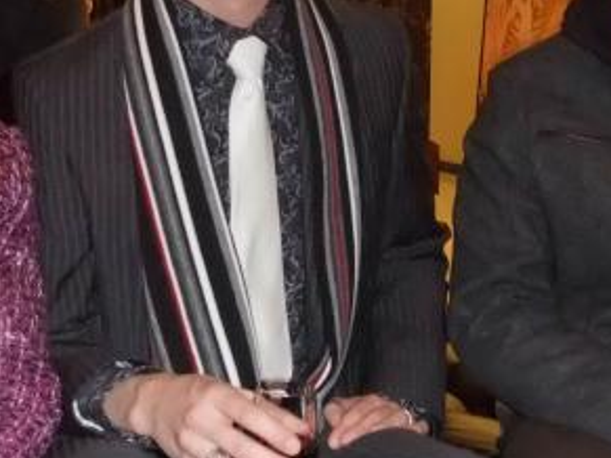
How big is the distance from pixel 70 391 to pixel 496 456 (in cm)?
77

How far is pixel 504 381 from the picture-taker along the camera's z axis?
2003mm

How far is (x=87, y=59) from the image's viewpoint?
1986 millimetres

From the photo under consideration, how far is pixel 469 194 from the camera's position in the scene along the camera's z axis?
7.01 feet

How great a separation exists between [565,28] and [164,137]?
720mm

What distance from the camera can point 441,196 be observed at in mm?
8510

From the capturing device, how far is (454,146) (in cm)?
1005

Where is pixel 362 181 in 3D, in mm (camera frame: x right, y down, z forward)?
(94, -80, 2078)

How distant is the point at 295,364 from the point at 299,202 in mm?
261

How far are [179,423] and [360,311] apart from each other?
1.81 feet

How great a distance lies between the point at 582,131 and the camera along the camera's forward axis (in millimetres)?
2040

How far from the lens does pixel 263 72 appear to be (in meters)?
2.04

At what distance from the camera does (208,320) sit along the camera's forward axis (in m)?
1.88

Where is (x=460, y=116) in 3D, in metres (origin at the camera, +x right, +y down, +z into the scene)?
(1.25, -0.91, 10.00)

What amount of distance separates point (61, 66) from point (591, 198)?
34.8 inches

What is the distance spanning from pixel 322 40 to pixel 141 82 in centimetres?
33

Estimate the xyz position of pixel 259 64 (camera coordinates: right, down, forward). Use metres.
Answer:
(-0.08, -0.27, 2.03)

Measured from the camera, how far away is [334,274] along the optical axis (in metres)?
2.01
